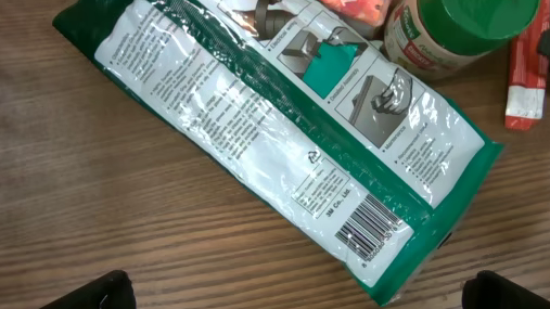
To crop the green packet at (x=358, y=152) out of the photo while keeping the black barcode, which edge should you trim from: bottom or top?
Top
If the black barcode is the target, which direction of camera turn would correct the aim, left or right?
Right
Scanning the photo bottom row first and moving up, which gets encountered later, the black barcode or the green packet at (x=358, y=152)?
The green packet
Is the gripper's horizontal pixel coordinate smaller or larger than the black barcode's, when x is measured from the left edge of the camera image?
Smaller
